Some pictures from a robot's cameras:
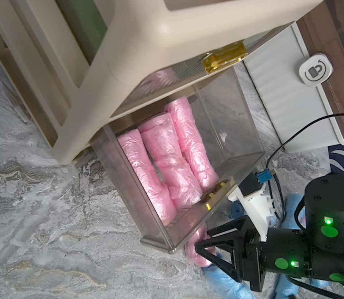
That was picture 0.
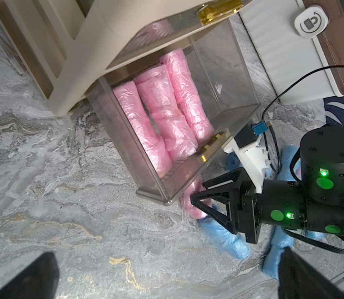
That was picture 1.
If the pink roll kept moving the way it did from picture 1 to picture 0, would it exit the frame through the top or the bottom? the bottom
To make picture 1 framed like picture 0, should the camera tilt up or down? up
